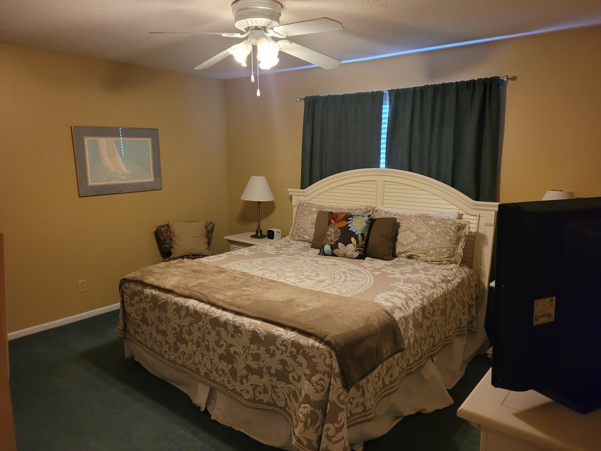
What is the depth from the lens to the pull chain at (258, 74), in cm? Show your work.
Edge pixels: (257, 46), (257, 96)
Actual size parallel to the image plane ≈ 30.5 cm
Size in the image = 96 - 46 = 50 px
Focal length ≈ 450 px
Distance from the camera = focal length * actual size / size in the image = 450 * 30.5 / 50 = 274.5 cm
